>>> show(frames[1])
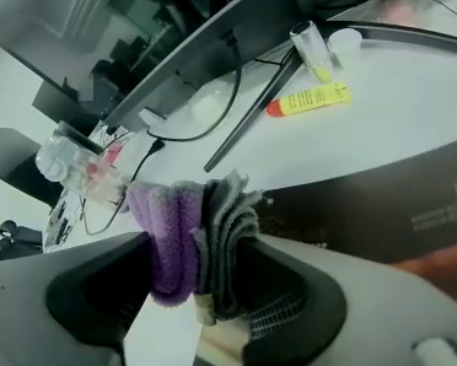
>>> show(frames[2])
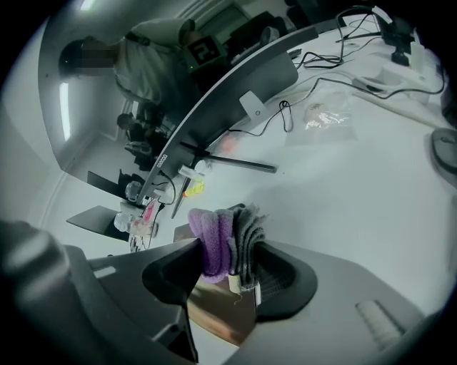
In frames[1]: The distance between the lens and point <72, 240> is 0.47m.
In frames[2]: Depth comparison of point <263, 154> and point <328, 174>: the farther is point <263, 154>.
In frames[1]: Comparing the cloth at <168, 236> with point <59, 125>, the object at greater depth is point <59, 125>.
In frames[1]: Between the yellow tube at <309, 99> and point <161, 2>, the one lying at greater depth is the yellow tube at <309, 99>.
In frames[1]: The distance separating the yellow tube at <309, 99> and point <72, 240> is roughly 0.70m.
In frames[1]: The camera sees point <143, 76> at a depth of 0.17m.
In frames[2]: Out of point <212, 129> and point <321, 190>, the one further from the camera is point <212, 129>.
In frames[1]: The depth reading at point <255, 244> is 0.09m.
